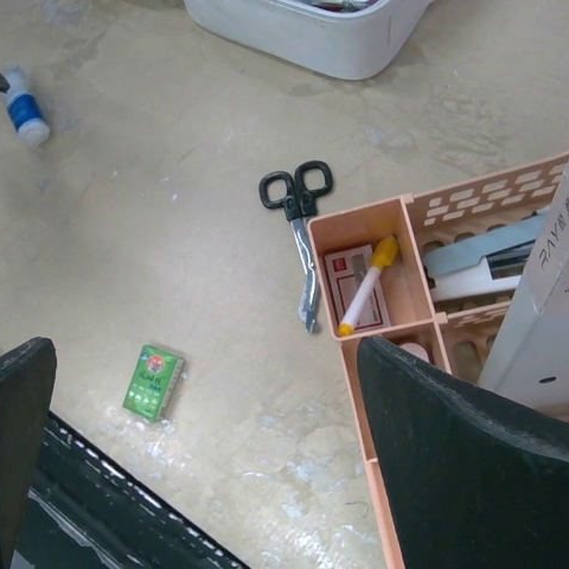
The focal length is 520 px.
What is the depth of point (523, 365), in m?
0.228
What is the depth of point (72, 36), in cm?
56.3
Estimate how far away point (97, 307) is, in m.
0.488
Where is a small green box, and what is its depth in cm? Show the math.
Pixel: (158, 370)
Edges: (140, 415), (165, 351)
Apparent span = sqrt((165 - 140)**2 + (415 - 351)**2) = 69 px
Physical span ~ 5.7 cm
Depth = focal length * physical span / apparent span = 520 * 5.7 / 69 = 43.0 cm
